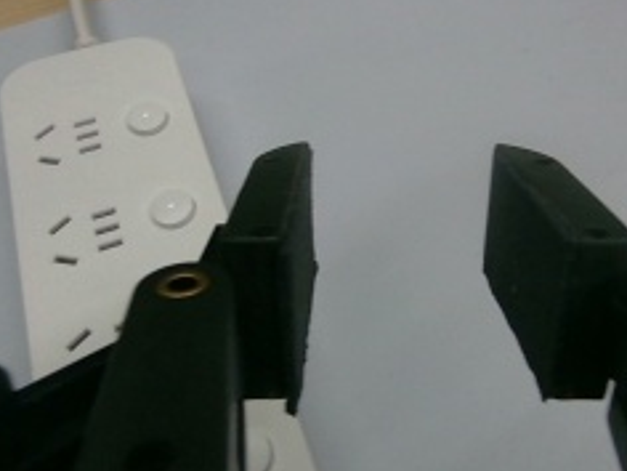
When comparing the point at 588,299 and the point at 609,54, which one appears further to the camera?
the point at 609,54

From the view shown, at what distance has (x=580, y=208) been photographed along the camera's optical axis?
83 mm

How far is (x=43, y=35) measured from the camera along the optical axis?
0.29 m

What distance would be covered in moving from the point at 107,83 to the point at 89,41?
0.04m

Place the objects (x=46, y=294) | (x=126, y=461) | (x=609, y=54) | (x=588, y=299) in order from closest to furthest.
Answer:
(x=126, y=461) → (x=588, y=299) → (x=46, y=294) → (x=609, y=54)

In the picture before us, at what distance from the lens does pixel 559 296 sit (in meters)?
0.08

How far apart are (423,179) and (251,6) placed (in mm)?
135

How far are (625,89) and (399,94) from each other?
11.2 centimetres

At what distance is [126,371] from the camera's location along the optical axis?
0.06 metres

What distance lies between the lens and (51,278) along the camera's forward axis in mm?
190

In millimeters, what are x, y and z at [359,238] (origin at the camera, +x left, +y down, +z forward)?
(-19, 1, 230)

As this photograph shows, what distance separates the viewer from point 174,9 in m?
0.30

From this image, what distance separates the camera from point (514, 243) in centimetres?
9.5

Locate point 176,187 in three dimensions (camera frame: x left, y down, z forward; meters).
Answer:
(0.047, -0.017, 0.205)

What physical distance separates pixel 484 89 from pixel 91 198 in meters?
0.18

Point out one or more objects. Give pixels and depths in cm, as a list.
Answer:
- power strip [99, 198]: 20.4 cm

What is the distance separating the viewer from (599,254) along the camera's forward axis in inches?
2.96

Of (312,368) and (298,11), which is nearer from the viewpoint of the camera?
(312,368)
